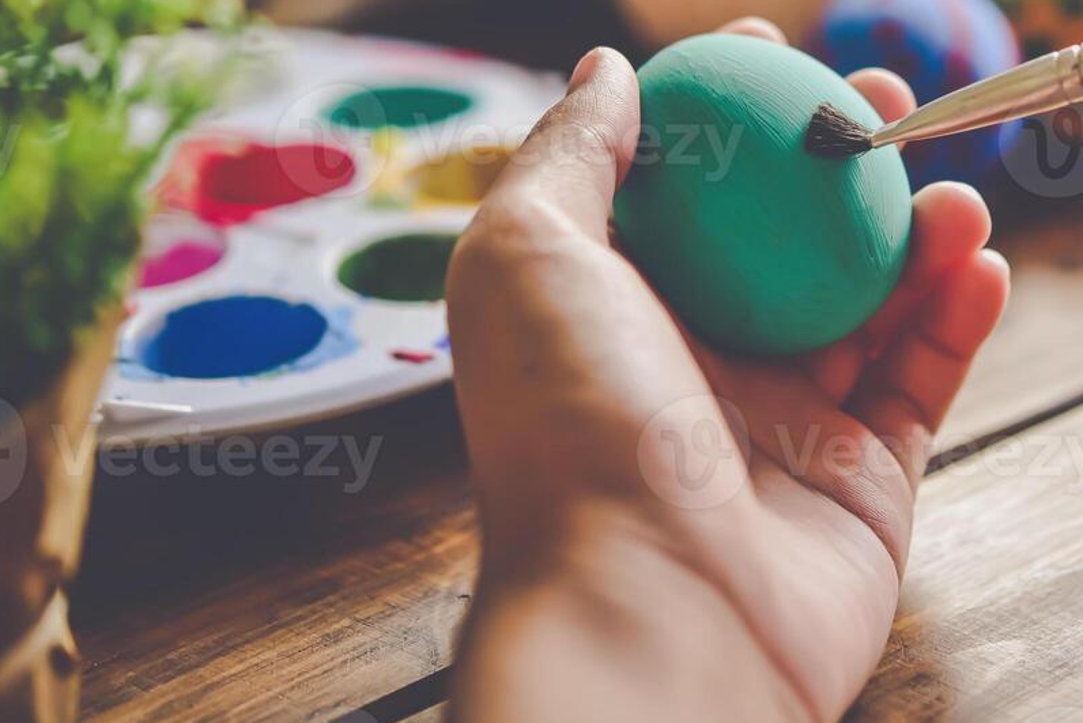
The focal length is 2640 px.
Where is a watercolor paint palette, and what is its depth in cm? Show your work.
Location: (313, 234)
Endpoints: (138, 441), (465, 55)
Size in the image = √((465 - 138)² + (441 - 55)²) = 506 px
Physical size ≈ 9.4 cm
Depth = focal length · physical size / size in the image = 2640 · 9.4 / 506 = 49.0 cm
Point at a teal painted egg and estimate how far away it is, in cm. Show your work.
Location: (757, 199)
Endpoints: (674, 46), (837, 338)
Size in the image = √((837 - 674)² + (338 - 46)²) = 334 px
Physical size ≈ 5.4 cm
Depth = focal length · physical size / size in the image = 2640 · 5.4 / 334 = 42.7 cm
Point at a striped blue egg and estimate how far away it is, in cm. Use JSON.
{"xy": [925, 56], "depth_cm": 51.7}
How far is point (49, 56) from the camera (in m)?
0.372
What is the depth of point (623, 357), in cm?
39.3
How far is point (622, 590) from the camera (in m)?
0.378
